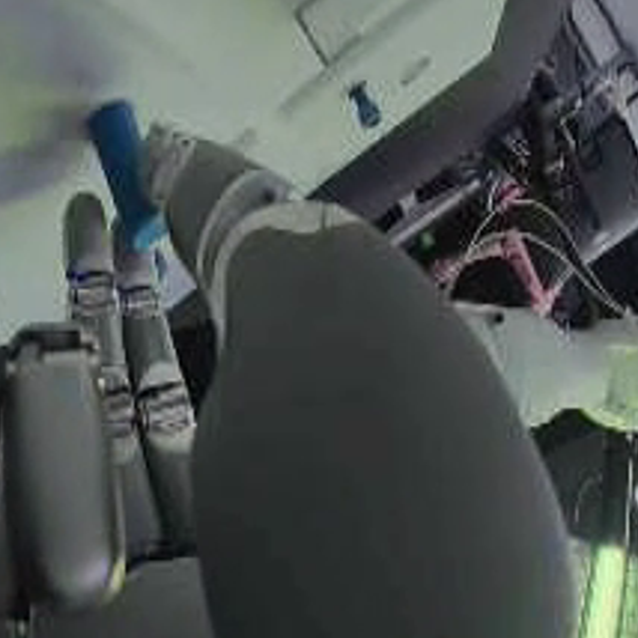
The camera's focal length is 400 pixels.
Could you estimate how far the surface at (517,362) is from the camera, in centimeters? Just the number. 40.8
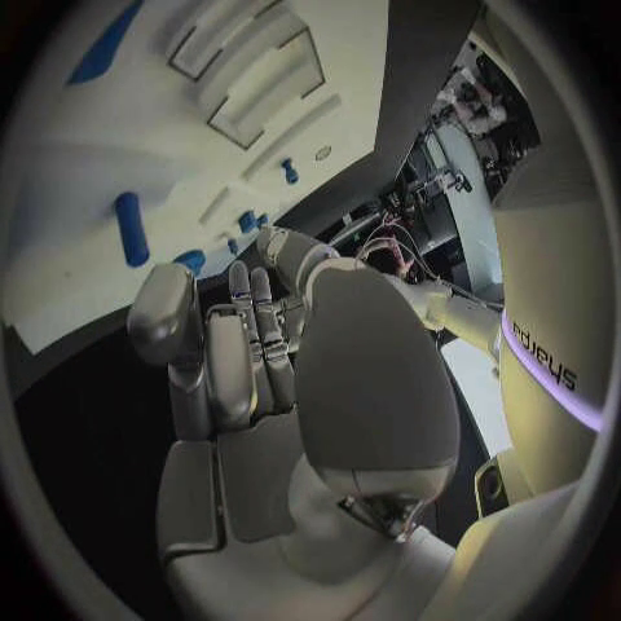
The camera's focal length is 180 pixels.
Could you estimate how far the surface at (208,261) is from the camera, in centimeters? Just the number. 29.3
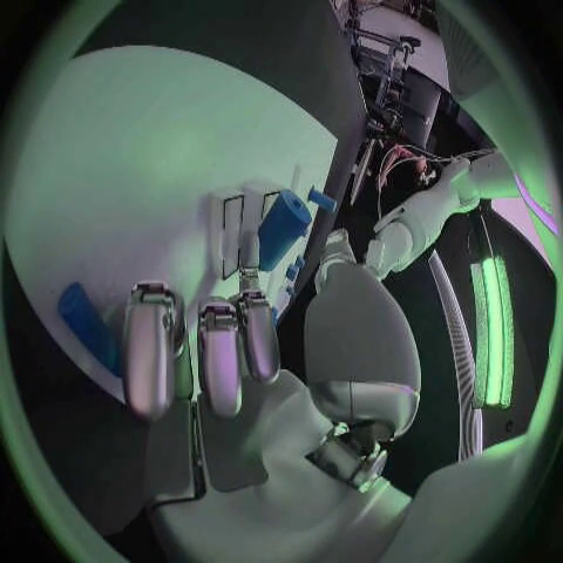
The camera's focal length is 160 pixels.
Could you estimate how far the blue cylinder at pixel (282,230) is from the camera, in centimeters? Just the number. 12.3
